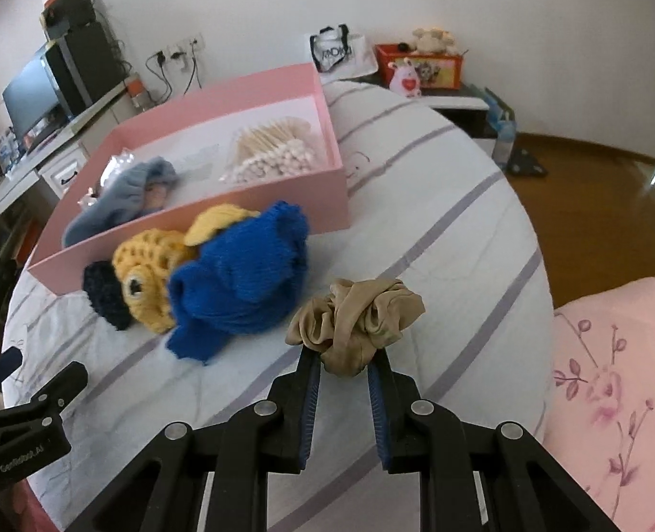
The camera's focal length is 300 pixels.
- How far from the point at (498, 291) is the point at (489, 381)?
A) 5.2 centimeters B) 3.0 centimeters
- A
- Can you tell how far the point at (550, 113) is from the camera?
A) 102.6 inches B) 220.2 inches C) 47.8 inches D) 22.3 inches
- C
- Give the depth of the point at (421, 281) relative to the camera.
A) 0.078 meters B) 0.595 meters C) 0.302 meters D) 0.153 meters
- D
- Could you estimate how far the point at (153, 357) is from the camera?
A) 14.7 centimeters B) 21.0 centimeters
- A
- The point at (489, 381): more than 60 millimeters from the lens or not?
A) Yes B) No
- A
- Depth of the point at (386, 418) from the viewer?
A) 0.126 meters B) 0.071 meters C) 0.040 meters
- B
